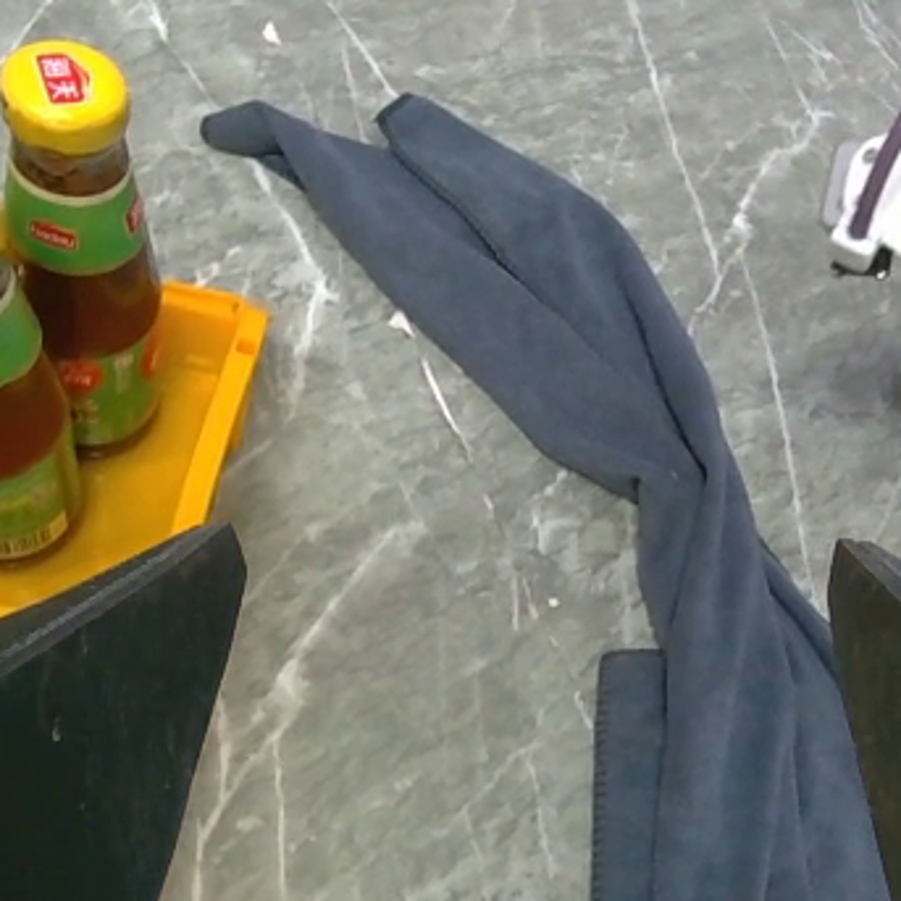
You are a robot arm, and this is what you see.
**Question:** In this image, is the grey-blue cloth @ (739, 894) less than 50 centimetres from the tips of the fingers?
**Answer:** Yes

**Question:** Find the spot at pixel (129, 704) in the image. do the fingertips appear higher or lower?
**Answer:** Higher

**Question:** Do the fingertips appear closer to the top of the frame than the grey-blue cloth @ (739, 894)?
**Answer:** Yes

